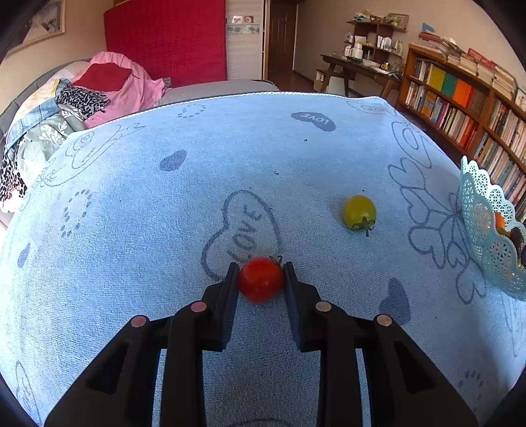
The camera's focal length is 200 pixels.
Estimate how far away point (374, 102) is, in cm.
39.7
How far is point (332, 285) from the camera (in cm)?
12.5
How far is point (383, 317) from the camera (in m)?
0.065
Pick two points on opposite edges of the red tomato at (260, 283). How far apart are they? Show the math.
True span ≈ 2.8 cm
Endpoints: (259, 256), (262, 303)
Apparent span = √((262 − 259)² + (303 − 256)²) = 47 px
